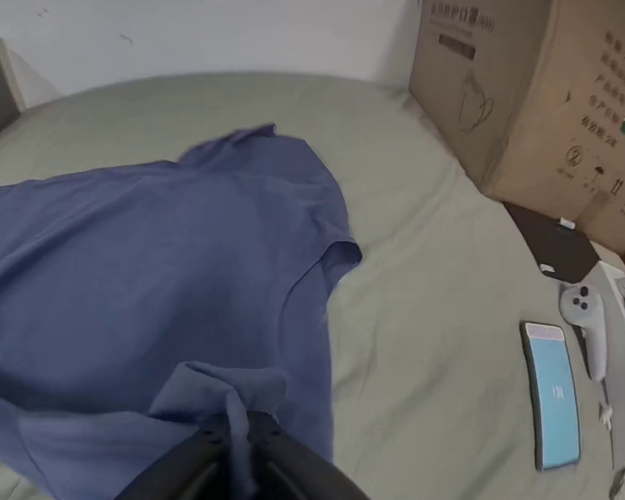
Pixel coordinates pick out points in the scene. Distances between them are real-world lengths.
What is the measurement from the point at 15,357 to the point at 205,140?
44.0cm

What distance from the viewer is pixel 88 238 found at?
0.976ft

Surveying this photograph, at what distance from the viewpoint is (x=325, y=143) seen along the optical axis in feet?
1.675

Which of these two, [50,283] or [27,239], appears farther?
[27,239]

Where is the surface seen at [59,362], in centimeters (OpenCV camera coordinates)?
(-22.4, 9.7, 18.9)

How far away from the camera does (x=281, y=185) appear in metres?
0.401

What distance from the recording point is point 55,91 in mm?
802

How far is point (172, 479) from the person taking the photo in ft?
0.179

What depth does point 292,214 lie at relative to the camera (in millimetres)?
365

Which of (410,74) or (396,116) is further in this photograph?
(410,74)

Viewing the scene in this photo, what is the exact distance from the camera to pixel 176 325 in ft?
0.792

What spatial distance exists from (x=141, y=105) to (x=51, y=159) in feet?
0.917

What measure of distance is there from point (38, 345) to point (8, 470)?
0.130 m

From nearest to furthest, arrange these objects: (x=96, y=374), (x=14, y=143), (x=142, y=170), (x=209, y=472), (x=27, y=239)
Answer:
(x=209, y=472) < (x=96, y=374) < (x=27, y=239) < (x=142, y=170) < (x=14, y=143)

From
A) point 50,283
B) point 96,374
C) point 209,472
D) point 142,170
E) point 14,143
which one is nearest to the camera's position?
point 209,472

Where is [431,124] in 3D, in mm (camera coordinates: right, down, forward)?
(303, -311, 688)

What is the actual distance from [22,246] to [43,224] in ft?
0.169

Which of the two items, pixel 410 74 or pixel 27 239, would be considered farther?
pixel 410 74

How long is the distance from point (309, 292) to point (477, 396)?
0.194 metres

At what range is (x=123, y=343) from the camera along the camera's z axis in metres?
0.219

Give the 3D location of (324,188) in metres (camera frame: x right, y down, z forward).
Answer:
(0.018, -0.083, 0.406)

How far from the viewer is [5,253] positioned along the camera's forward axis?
0.259 metres

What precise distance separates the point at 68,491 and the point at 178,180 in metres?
0.395
